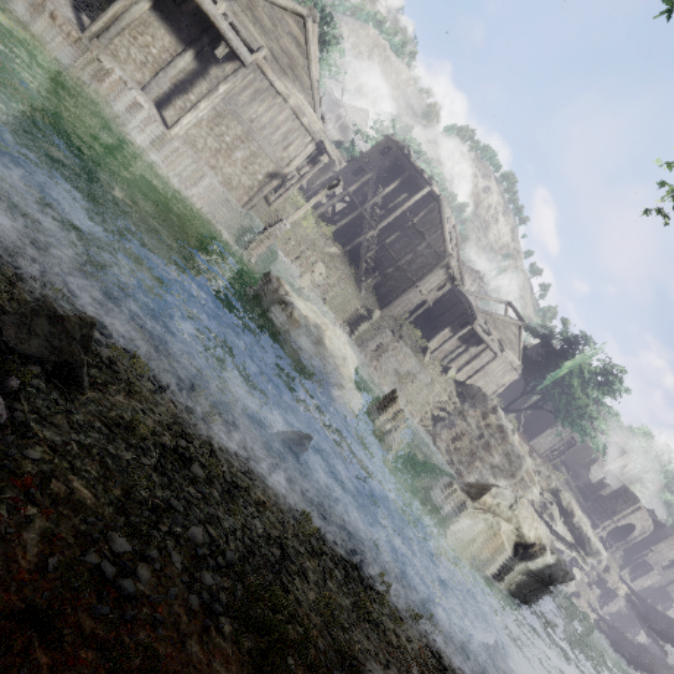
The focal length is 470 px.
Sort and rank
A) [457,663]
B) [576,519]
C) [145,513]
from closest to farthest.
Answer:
[145,513], [457,663], [576,519]

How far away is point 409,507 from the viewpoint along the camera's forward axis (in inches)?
743

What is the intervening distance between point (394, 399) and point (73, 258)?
623 inches

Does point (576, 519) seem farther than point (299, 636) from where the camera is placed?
Yes

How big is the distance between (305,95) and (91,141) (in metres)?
11.4

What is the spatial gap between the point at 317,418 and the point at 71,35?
58.8ft

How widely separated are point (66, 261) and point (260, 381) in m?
6.54

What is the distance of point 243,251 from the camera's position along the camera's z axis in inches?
896

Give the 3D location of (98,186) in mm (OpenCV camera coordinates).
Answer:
(-7022, -4454, 13627)

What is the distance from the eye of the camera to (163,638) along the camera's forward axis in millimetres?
3953

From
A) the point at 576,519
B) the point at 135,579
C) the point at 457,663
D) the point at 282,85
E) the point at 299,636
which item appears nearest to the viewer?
the point at 135,579

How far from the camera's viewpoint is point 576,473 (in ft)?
241

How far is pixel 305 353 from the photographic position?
17566 mm

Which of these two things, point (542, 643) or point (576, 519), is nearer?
point (542, 643)

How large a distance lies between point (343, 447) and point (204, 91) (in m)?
18.1

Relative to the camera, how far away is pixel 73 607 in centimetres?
350

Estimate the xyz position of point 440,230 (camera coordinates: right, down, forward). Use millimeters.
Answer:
(8240, -8513, 37033)

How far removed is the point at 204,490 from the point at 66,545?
2655 mm

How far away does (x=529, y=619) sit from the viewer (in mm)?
21892

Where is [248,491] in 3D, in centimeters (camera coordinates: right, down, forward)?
(-145, 252, 781)

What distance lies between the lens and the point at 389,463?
20290 mm

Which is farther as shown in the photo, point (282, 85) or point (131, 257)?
point (282, 85)

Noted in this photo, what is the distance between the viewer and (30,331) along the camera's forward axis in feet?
19.1
